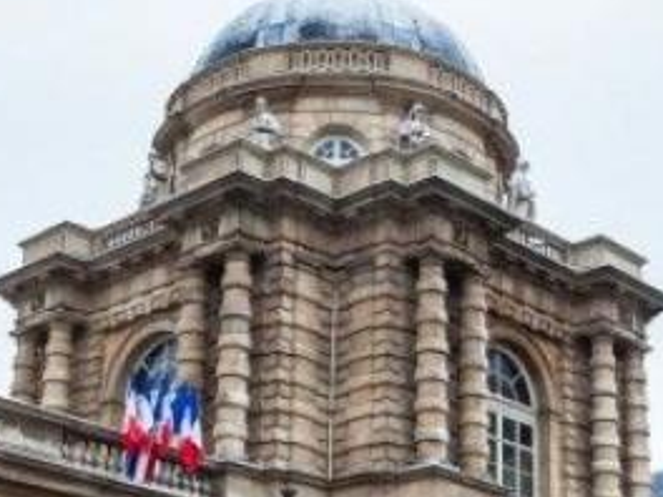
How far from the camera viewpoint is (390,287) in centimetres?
2871

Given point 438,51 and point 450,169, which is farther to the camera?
point 438,51

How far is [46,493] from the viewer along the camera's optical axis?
23.4 meters

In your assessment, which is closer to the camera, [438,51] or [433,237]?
[433,237]

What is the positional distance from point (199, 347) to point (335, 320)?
2546mm

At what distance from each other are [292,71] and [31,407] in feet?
41.6

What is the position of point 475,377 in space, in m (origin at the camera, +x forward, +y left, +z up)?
(28.75, -2.60, -2.33)

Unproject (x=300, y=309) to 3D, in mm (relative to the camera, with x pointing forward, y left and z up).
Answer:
(28772, 569, -1111)

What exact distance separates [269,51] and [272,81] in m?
0.76

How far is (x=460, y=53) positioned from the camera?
123ft

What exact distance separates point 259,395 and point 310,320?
1.82 metres

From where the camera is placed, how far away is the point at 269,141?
3097cm

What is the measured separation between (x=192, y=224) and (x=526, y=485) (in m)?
8.34

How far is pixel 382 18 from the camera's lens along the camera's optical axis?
36158mm

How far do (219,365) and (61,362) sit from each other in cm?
568

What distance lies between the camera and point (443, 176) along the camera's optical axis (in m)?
28.8

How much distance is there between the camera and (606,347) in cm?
3244

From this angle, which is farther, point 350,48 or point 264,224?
point 350,48

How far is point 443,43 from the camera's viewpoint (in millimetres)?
36809

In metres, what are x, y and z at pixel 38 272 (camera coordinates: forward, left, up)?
(32.65, 6.02, -0.49)

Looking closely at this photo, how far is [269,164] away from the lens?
96.2 ft
